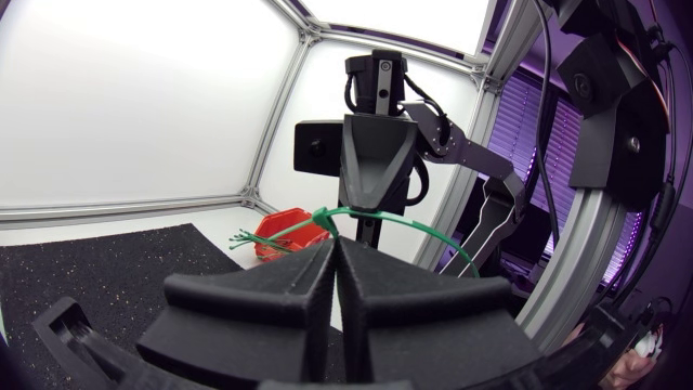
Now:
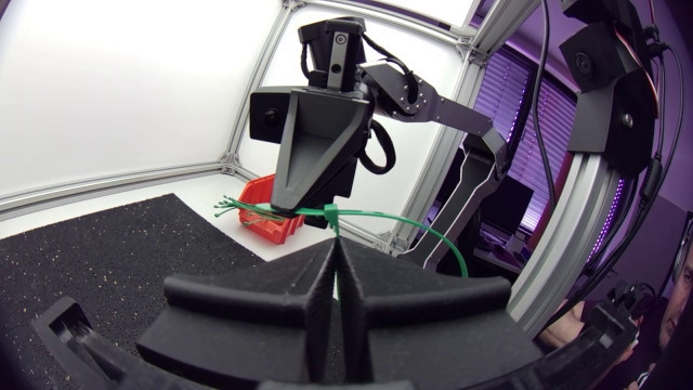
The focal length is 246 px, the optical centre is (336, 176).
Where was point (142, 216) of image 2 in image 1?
[159, 243]
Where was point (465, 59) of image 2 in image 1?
[479, 88]
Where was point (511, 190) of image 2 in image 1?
[534, 218]
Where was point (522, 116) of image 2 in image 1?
[541, 145]
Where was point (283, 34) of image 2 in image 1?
[301, 69]
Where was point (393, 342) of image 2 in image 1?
on the gripper
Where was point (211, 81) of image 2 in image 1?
[231, 116]
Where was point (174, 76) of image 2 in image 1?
[194, 110]
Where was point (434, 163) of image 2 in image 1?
[452, 196]
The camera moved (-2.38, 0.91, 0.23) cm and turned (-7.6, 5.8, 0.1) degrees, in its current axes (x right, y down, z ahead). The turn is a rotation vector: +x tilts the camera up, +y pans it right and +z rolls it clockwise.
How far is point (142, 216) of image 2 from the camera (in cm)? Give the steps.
Same point in image 1: (159, 243)
Lens distortion: too large to triangulate
Depth by eye ≈ 43.0 cm
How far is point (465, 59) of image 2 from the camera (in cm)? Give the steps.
Same point in image 1: (479, 88)
Lens distortion: too large to triangulate
Depth by eye ≈ 66.0 cm
